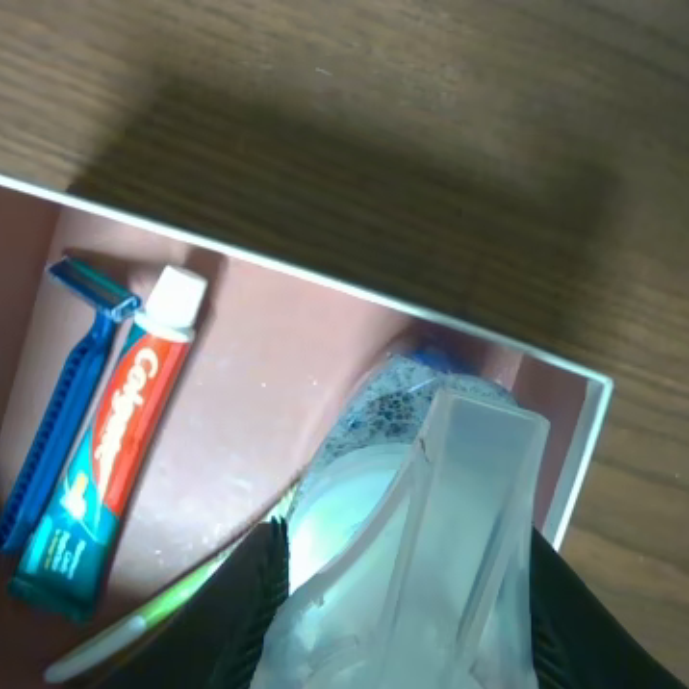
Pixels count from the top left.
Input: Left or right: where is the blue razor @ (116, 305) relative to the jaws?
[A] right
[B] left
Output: [B]
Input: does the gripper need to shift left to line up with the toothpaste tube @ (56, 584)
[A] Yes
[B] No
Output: [A]
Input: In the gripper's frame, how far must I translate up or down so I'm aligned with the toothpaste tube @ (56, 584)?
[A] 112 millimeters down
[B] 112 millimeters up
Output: [A]
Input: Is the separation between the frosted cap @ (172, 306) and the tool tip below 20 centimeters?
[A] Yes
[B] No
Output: [A]
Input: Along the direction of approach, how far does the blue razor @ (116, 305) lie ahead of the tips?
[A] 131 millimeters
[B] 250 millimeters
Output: [A]
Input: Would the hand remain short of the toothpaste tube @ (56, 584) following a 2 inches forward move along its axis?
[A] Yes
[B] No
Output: [A]
